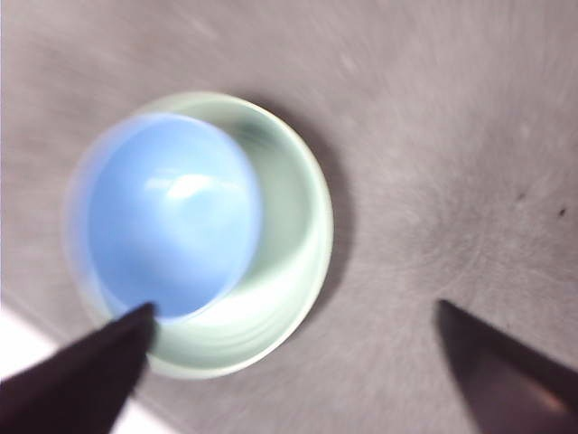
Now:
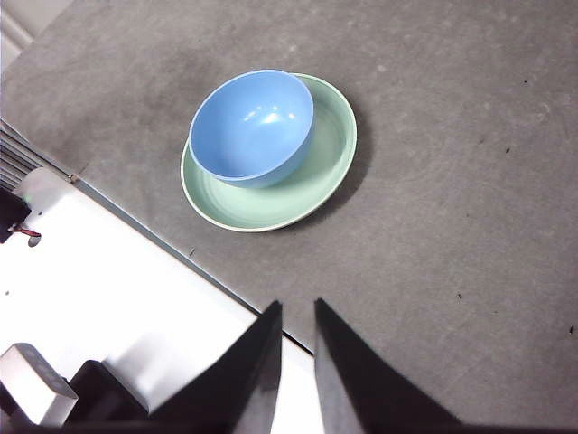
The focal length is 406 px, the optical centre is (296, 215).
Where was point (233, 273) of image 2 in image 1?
[191, 413]
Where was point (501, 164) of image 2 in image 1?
[554, 237]
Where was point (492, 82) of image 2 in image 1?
[531, 85]
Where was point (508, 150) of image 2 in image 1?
[562, 212]
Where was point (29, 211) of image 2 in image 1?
out of view
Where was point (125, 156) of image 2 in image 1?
[13, 235]
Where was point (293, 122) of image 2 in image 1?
[232, 183]
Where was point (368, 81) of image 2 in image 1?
[335, 92]
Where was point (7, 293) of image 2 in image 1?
out of view
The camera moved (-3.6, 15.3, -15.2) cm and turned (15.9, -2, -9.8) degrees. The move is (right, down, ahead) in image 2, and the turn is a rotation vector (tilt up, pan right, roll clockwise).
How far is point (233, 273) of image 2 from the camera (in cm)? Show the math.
Same point in image 1: (191, 413)
Lens distortion: small
With the camera's turn undone = (191, 413) rotated by (-15.9, 2, 9.8) degrees = (138, 549)
Parallax in y = 549 - 273 = 276 px
Pixels from centre = 549 - 215 = 334 px
Depth = (focal length × move down - pixels from centre × move ahead) / parallax = (406 × 15.3 - 334 × (-15.2)) / 276 = (6211.8 - (-5076.8)) / 276 = 11288.6 / 276 = 40.9 cm
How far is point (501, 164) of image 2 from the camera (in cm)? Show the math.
Same point in image 1: (554, 237)
Lens distortion: small
With the camera's turn undone = (554, 237) rotated by (-15.9, 2, 9.8) degrees = (576, 407)
Parallax in y = 407 - 164 = 243 px
Pixels from centre = 407 - 215 = 192 px
Depth = (focal length × move down - pixels from centre × move ahead) / parallax = (406 × 15.3 - 192 × (-15.2)) / 243 = (6211.8 - (-2918.4)) / 243 = 9130.2 / 243 = 37.6 cm
